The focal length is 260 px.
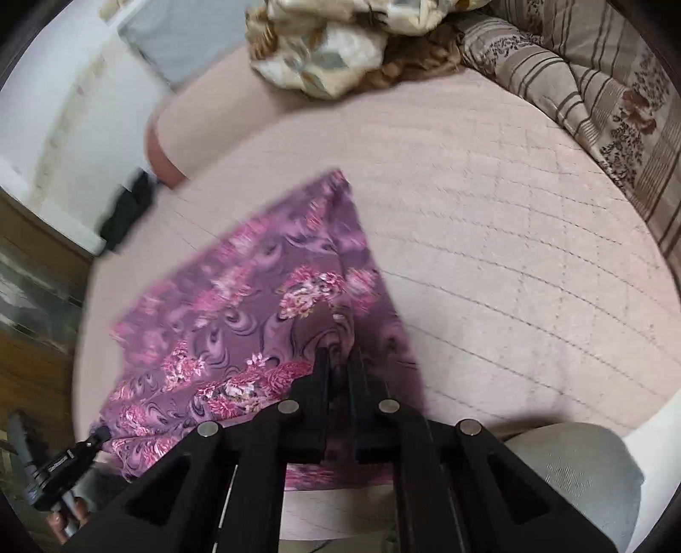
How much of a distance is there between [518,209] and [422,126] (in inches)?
6.82

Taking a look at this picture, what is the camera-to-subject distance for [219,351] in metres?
0.194

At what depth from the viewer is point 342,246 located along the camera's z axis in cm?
22.4

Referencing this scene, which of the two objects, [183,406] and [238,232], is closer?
[183,406]

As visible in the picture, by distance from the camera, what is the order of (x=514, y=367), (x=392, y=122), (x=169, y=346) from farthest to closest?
(x=392, y=122) → (x=169, y=346) → (x=514, y=367)

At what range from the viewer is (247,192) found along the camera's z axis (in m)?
0.371

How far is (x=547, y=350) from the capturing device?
0.130 metres

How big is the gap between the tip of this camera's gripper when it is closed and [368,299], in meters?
0.074

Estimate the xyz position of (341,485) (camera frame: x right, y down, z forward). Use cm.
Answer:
(0.3, 15.1, 15.4)

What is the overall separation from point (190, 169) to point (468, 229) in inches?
26.33

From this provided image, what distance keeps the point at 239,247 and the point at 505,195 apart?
254mm

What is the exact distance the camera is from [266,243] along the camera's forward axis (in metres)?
0.228

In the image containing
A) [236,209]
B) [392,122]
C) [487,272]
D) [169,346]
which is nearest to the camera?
[487,272]

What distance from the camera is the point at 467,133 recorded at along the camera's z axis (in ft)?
0.786

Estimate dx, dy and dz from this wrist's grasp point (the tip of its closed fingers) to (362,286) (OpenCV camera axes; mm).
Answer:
(18, -35, 73)

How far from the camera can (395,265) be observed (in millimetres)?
210

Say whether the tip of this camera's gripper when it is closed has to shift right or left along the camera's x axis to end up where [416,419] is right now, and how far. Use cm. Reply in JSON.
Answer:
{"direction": "right", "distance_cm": 2.2}

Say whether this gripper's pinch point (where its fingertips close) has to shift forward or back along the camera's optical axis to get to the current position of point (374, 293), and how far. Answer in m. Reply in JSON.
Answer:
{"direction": "forward", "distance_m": 0.070}

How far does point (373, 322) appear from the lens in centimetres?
18.5

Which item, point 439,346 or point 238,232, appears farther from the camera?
point 238,232

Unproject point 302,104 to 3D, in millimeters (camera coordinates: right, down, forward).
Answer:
(-79, -401, 477)

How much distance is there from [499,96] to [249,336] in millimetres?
432

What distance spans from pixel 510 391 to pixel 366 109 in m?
0.413

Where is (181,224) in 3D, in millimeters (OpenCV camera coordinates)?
(-307, -118, 438)

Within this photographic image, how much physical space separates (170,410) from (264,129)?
1.813 ft

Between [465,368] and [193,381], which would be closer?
[465,368]

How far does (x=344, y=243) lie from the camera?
226mm
